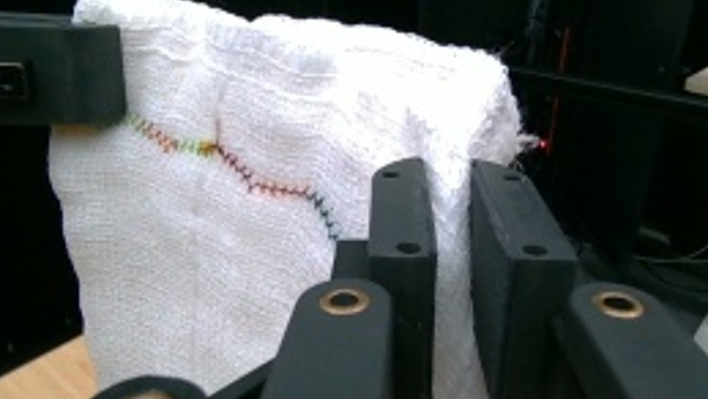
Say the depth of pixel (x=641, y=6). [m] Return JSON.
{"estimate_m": 1.421}
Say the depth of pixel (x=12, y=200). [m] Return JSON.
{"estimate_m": 1.326}
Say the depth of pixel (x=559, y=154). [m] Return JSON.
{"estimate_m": 2.016}
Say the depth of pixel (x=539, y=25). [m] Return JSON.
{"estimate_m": 1.906}
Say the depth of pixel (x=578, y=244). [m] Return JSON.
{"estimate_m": 2.007}
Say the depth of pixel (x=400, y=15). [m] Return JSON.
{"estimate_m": 1.543}
